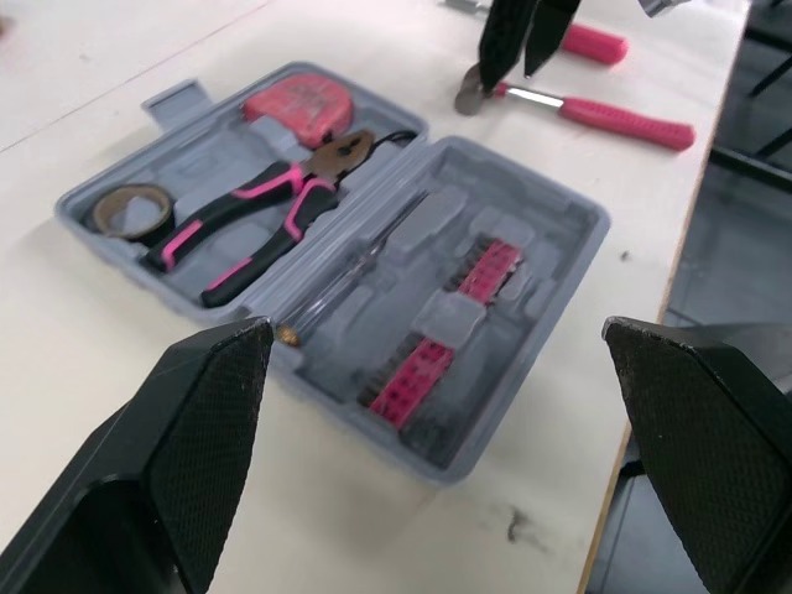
distance the pliers at <309, 182> to the grey plastic tool case at <210, 151> - 7 cm.
breadth of the tape roll - 4 cm.
the pink tape measure at <309, 104>–the tape roll at <116, 203> distance - 13 cm.
